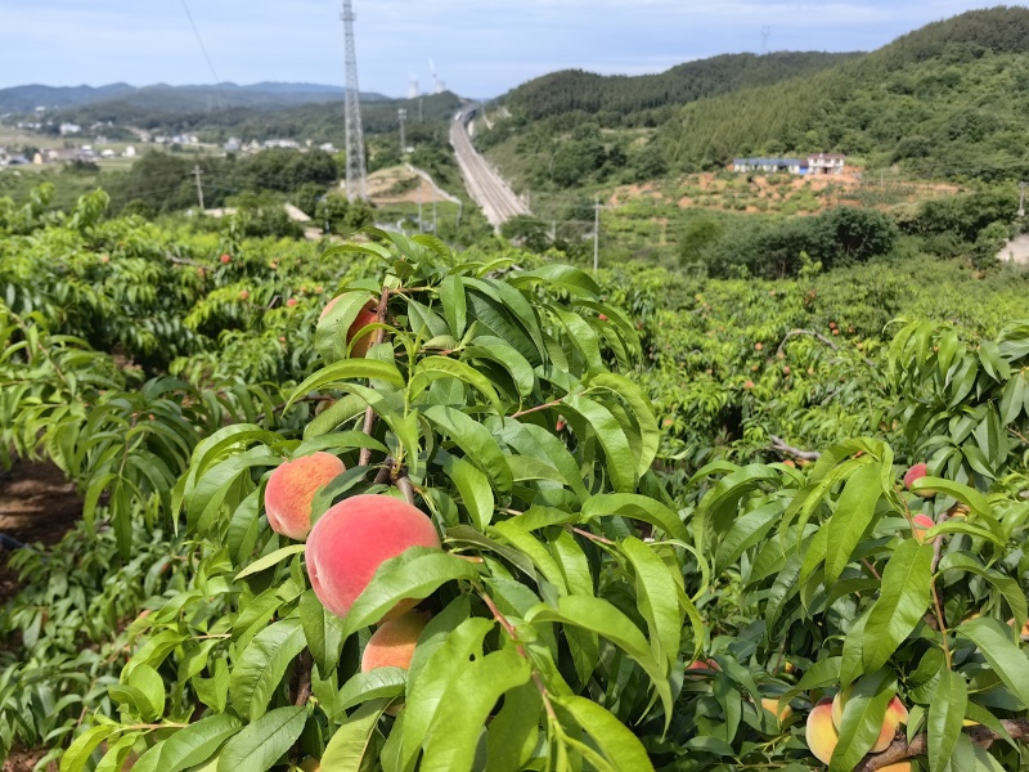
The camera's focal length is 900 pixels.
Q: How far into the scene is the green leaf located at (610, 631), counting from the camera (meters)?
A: ~0.540 meters
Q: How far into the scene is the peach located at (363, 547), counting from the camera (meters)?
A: ~0.553 meters
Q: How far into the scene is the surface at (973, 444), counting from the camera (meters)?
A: ~0.653 meters
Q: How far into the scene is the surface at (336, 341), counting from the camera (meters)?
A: ~0.581 meters
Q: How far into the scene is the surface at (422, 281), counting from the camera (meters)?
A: ~0.590 meters
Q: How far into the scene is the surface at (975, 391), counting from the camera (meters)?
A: ~0.653 meters
